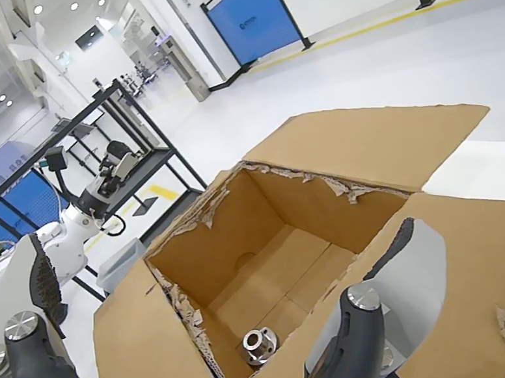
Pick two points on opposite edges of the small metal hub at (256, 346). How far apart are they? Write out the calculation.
Real span ≈ 5.2 cm
Opposite edges: (245, 358), (272, 331)
Span in the image = √((272 − 245)² + (358 − 331)²) = 38 px
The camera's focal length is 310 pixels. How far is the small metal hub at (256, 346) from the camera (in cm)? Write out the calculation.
Depth = focal length × real span ÷ span in the image = 310 × 5.2 ÷ 38 = 42.4 cm
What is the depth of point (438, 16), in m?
2.099
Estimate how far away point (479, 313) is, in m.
0.175
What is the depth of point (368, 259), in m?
0.239
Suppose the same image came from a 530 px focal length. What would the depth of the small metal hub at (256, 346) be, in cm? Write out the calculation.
Depth = focal length × real span ÷ span in the image = 530 × 5.2 ÷ 38 = 72.5 cm
